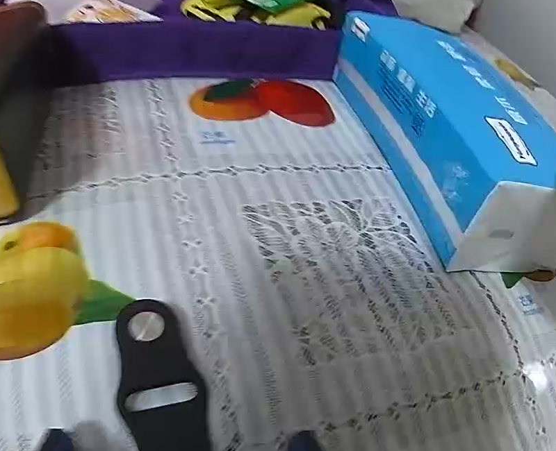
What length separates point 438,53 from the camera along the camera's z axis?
21.1 centimetres

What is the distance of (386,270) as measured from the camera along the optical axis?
0.17 m

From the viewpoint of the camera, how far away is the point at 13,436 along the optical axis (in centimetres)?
9.7

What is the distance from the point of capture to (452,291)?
0.17 meters

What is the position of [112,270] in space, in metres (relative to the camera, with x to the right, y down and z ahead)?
(-0.060, 0.016, 0.147)

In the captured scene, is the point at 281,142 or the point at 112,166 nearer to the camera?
the point at 112,166

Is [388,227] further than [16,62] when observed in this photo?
Yes

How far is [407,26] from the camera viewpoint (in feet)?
0.76

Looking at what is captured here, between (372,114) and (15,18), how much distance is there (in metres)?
0.19

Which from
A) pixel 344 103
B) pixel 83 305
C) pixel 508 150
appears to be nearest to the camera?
pixel 83 305

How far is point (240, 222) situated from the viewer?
175mm

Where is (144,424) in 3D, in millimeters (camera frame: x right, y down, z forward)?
(-38, 58, 111)

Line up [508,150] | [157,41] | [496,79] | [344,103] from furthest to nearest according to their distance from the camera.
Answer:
[344,103] > [157,41] > [496,79] > [508,150]

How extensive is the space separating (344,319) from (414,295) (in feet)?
0.12

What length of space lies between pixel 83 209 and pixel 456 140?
157 mm

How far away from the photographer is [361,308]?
156 millimetres

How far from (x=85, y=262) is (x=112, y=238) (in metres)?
0.01

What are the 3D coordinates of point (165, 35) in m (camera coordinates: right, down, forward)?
(-0.059, -0.116, 0.230)

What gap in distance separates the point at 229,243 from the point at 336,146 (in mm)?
96

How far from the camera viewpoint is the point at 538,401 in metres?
0.15

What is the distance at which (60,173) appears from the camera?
18.0cm

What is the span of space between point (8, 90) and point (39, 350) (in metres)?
0.10

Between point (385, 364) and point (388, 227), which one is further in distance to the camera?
point (388, 227)
